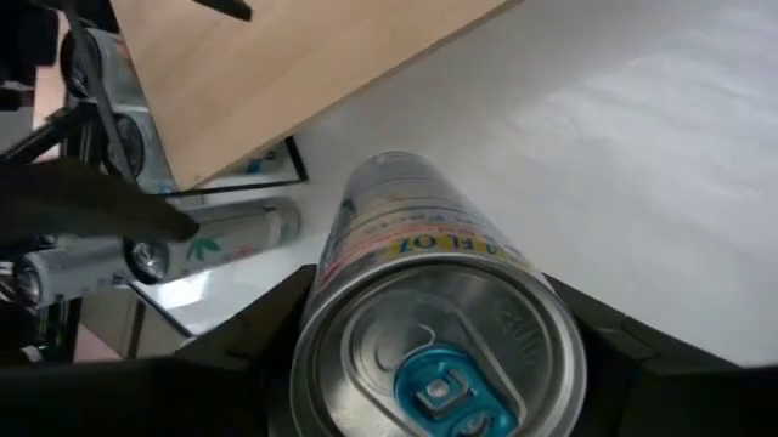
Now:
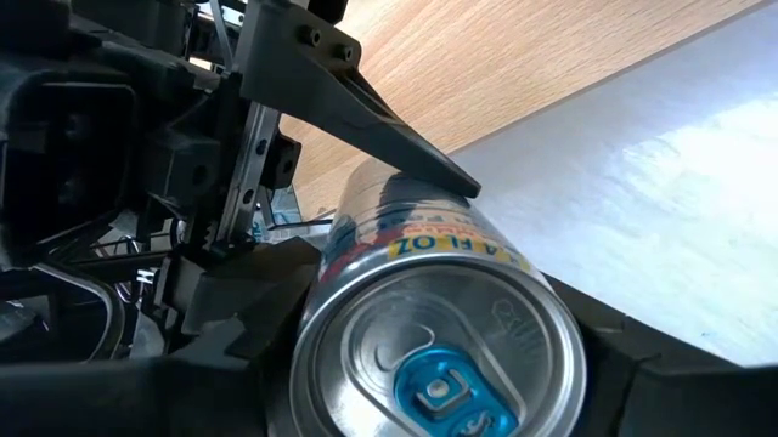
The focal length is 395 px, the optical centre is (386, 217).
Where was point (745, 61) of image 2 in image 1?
[603, 23]
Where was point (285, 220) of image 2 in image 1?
[155, 190]
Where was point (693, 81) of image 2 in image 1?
[562, 42]
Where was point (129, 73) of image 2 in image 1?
out of view
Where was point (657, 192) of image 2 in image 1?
[534, 149]
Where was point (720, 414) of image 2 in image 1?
on the gripper
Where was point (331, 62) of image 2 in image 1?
moved
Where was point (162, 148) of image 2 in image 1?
moved
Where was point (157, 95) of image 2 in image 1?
out of view
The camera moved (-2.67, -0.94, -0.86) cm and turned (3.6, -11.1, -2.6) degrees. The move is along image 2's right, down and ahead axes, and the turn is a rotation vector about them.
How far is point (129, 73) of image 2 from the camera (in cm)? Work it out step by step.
Match in image 1: out of view, so can't triangulate
Depth by eye ≈ 10.8 cm
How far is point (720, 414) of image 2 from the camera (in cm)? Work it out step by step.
Match in image 1: it moves with the camera, so can't triangulate
Depth by eye ≈ 4.5 cm
